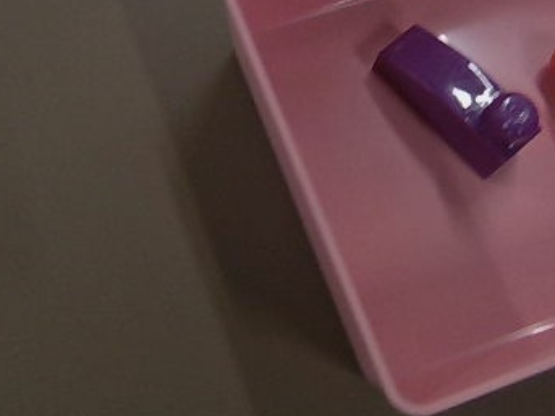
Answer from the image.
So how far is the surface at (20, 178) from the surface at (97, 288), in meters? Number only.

0.077

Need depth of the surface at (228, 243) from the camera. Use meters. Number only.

0.422

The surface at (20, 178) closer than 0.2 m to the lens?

Nope

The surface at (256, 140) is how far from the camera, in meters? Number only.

0.436

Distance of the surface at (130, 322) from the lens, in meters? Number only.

0.410

